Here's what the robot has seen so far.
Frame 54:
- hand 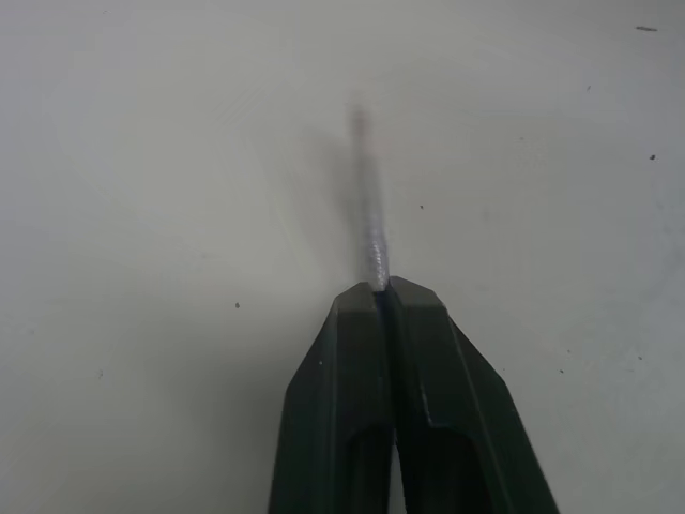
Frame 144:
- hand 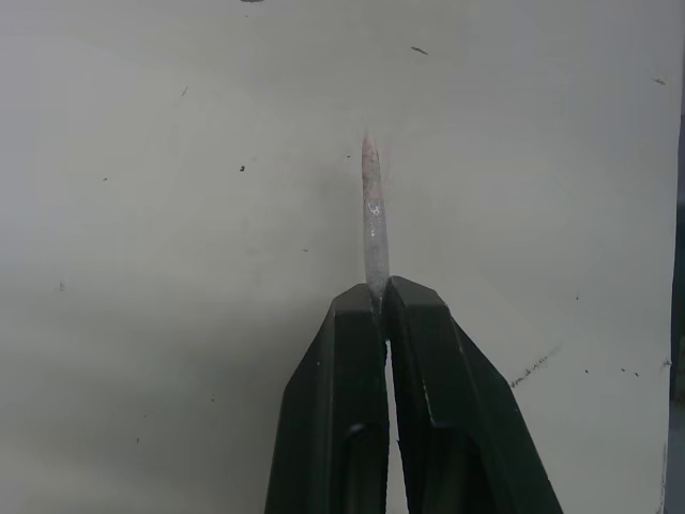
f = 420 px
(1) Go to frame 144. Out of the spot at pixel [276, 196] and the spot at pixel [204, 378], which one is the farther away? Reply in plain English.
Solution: The spot at pixel [276, 196] is farther.
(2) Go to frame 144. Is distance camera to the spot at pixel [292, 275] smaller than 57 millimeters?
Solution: No
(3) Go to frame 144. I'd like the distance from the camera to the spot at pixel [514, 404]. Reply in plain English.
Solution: That's 64 millimeters.
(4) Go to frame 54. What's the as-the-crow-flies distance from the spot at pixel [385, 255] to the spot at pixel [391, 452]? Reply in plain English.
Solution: Approximately 50 millimeters.
